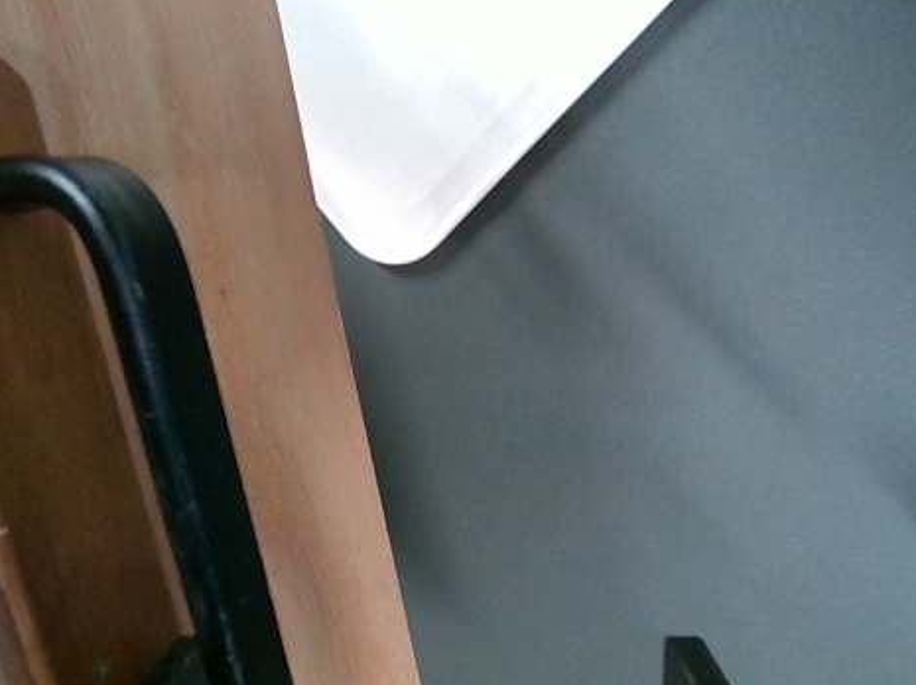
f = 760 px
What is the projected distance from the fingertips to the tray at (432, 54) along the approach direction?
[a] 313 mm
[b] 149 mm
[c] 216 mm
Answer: [c]
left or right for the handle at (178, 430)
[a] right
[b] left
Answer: [b]
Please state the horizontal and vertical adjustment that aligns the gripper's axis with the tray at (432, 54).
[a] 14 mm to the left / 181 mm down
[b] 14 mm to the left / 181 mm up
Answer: [b]
